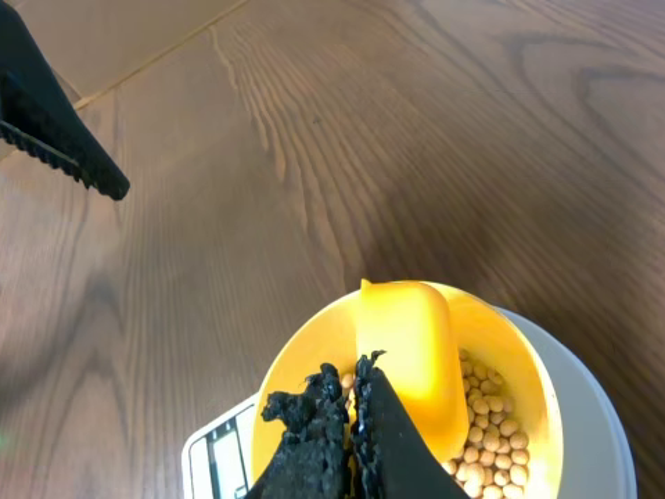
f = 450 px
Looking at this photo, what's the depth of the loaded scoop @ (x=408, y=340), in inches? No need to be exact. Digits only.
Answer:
6
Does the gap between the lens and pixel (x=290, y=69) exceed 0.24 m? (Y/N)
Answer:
Y
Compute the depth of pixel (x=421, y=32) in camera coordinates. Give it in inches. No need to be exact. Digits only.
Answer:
19
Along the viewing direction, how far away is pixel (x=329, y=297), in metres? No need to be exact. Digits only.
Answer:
0.32
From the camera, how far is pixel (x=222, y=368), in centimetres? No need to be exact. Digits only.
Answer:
32
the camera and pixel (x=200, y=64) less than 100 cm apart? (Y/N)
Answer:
Y
